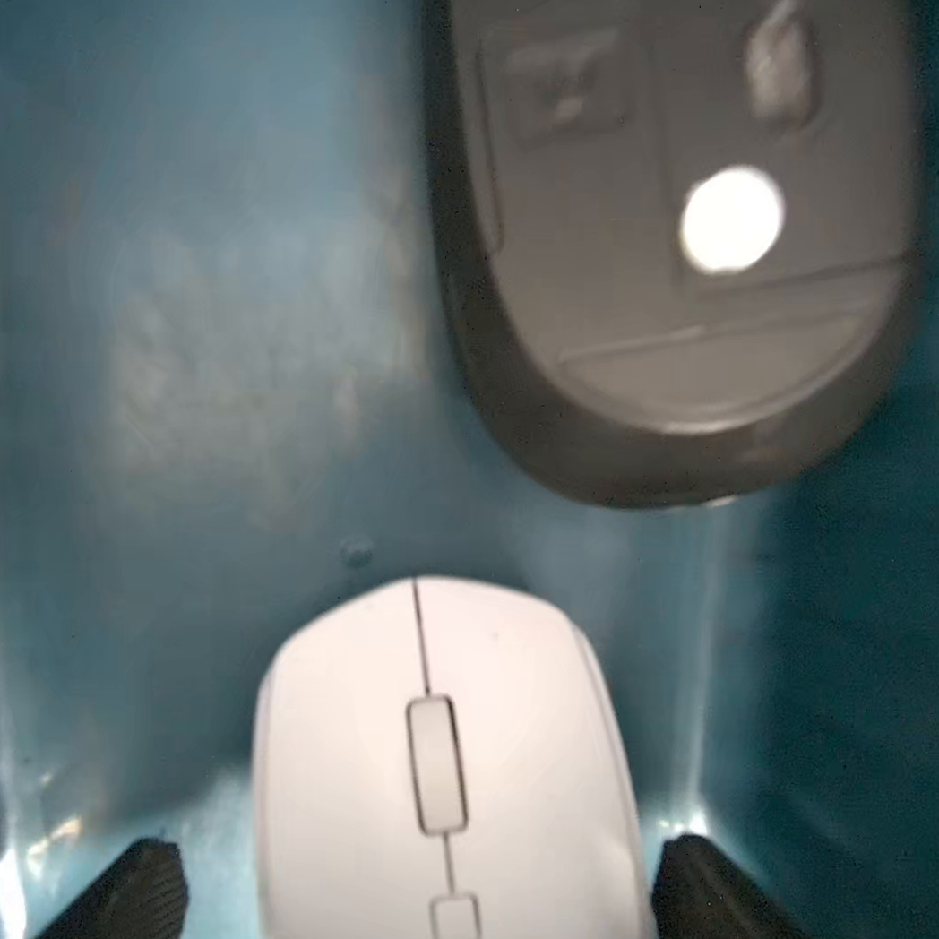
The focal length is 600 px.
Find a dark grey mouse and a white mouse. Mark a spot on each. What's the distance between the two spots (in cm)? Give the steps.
Dark grey mouse: at (671, 251), depth ≈ 6.9 cm
White mouse: at (445, 827), depth ≈ 8.4 cm
Offset across the image ≈ 7.3 cm
Depth offset = 8.4 − 6.9 = 1.5 cm
Straight-line distance = √(offset across the image² + depth offset²) = √(7.3² + 1.5²) = 7.5 cm
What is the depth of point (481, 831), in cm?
8.4
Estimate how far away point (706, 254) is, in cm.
6.8
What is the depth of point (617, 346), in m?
0.070
